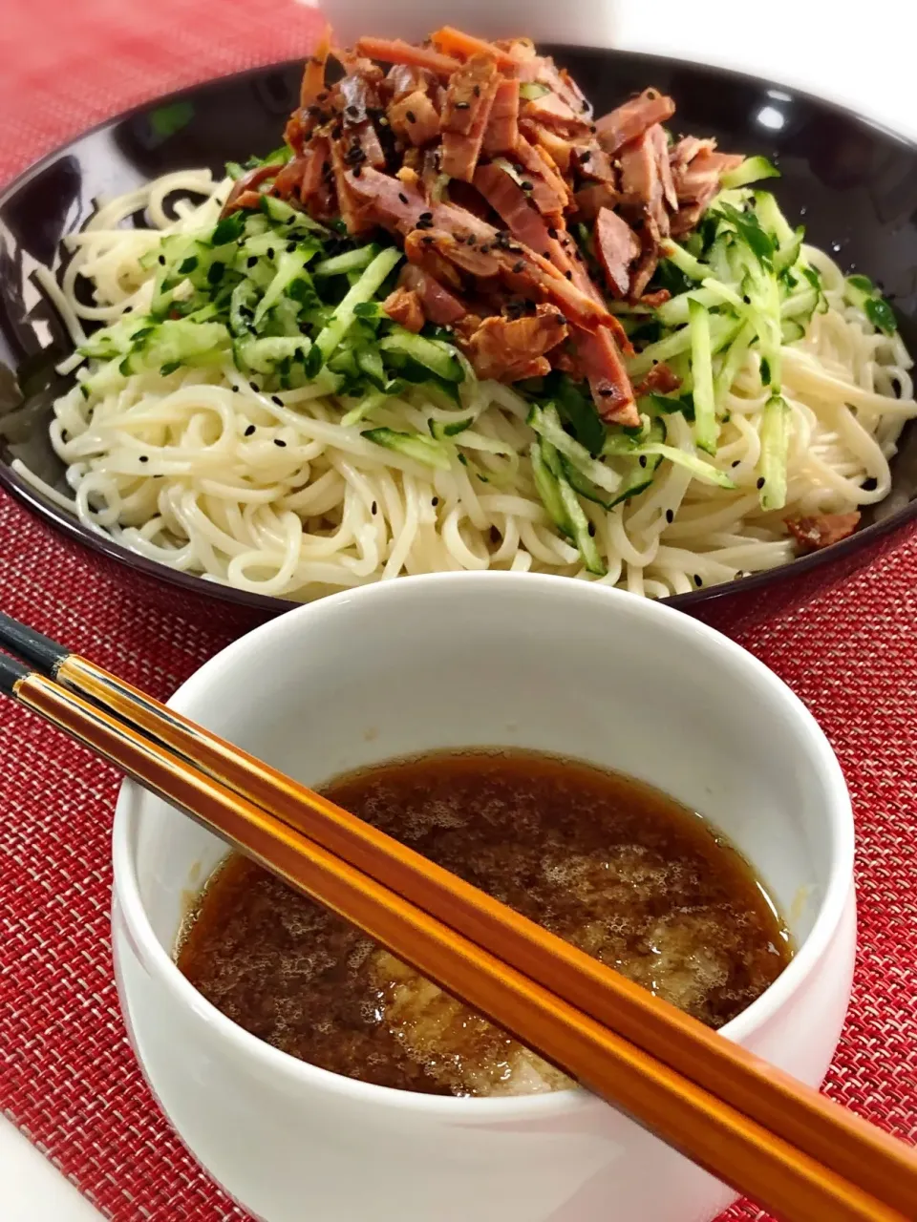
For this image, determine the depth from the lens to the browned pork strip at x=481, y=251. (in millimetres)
369 millimetres.
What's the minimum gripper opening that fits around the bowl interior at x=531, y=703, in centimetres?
9.7 centimetres.
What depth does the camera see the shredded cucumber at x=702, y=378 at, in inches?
14.8 inches.
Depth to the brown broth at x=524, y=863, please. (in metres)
0.266 metres.
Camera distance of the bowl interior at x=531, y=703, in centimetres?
28.2 centimetres.
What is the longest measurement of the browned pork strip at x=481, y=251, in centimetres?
6.1 centimetres.
